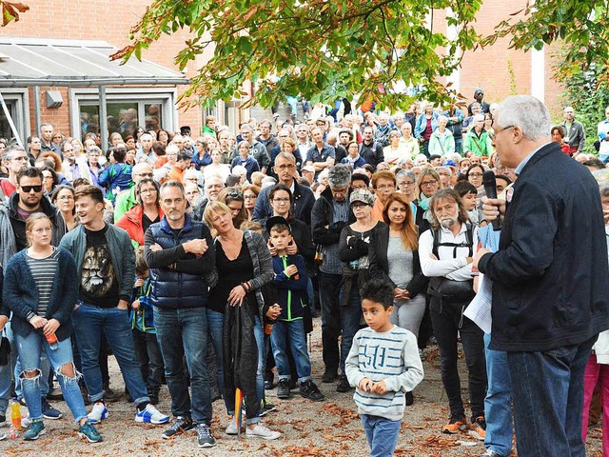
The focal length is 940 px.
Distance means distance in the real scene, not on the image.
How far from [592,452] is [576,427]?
259 centimetres

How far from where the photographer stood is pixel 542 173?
446 cm

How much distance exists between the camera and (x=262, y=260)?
25.8 ft

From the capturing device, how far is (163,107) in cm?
2322

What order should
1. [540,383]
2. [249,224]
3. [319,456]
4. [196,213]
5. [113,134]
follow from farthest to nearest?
[113,134]
[196,213]
[249,224]
[319,456]
[540,383]

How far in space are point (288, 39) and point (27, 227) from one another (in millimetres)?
2949

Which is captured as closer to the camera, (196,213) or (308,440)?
(308,440)

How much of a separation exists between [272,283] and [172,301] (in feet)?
4.09

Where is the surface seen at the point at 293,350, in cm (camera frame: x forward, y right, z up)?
(898, -10, -116)

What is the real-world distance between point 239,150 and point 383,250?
27.0 feet

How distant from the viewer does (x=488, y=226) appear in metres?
6.44

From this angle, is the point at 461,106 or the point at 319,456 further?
the point at 461,106

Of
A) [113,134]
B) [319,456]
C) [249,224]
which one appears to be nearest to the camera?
[319,456]

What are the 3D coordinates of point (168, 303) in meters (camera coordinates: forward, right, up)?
(7.54, -1.08, -0.60)

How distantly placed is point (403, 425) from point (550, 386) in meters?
3.64

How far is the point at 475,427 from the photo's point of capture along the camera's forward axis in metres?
7.69

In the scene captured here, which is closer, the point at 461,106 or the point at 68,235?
the point at 68,235

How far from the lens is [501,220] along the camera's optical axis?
5262mm

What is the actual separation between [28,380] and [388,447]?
10.9ft

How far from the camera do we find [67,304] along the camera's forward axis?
7836mm

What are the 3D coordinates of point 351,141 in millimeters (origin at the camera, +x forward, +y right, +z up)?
(16812, 839, 1550)

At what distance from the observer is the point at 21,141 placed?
19.1 meters

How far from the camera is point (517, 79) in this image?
33188 mm
